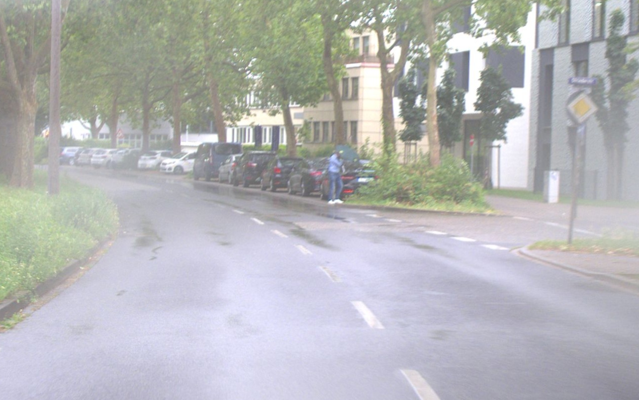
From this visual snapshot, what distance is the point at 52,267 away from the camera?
1903 centimetres

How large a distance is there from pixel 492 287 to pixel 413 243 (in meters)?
9.10

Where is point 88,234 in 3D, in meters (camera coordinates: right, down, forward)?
(-3.35, 0.50, 24.99)

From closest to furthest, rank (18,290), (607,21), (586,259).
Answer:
(18,290), (586,259), (607,21)

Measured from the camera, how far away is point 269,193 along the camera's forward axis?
7577cm

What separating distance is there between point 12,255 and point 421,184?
3250 cm

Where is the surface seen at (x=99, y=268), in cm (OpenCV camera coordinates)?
(-302, 93, 2357)

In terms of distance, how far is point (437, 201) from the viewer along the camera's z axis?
48.3 m

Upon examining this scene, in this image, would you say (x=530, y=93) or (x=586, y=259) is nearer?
(x=586, y=259)

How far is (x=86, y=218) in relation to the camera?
96.3 ft

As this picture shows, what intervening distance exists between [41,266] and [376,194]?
33500 mm

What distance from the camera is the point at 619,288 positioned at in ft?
66.3

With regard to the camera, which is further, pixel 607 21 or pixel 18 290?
pixel 607 21

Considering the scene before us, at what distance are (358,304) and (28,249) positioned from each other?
4.34 metres

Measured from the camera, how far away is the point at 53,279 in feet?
63.0

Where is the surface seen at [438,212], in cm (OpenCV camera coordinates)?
(294, 30, 4255)

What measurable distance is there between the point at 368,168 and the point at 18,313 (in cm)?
4021

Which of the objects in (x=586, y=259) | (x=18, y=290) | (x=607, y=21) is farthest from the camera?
(x=607, y=21)

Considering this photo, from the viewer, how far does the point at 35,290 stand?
17.7m

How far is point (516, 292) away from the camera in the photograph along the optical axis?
756 inches

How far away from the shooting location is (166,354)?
13129 millimetres

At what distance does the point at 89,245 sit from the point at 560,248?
7840mm
